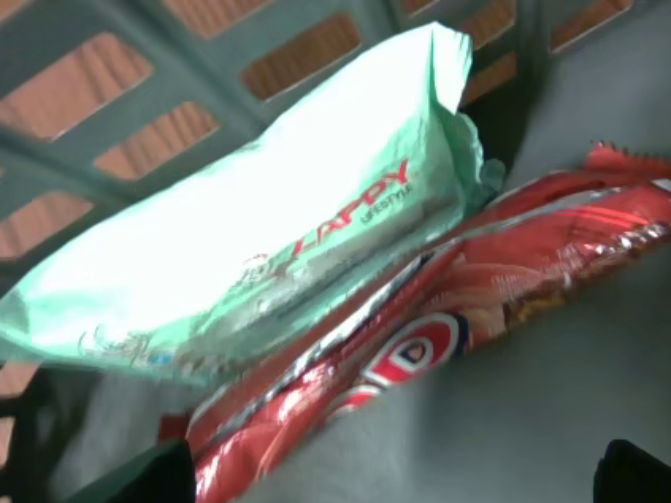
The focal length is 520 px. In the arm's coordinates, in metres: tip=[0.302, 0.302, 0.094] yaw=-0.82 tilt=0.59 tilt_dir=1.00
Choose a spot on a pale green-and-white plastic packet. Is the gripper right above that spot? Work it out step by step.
Pale green-and-white plastic packet: pixel (194, 283)
Spot straight below the gripper: (423, 416)
Offset right in the picture ≈ -0.044 m
Offset up in the picture ≈ 0.035 m
Picture right, in the arm's axes = (cos(yaw), sin(yaw)) = (cos(-0.82), sin(-0.82)) = (0.682, -0.731)
Picture up, in the arm's axes = (-sin(yaw), cos(yaw)) = (0.731, 0.682)
Move = offset right × picture right + offset up × picture up = -0.044 × (0.682, -0.731) + 0.035 × (0.731, 0.682) = (-0.004, 0.056) m
Target = tip + move = (0.302, 0.302) + (-0.004, 0.056) = (0.298, 0.358) m
Length of the move = √((-0.004)² + 0.056²) = 0.056 m
Lined up (within 0.02 m)? 0.056 ≥ 0.02, so no
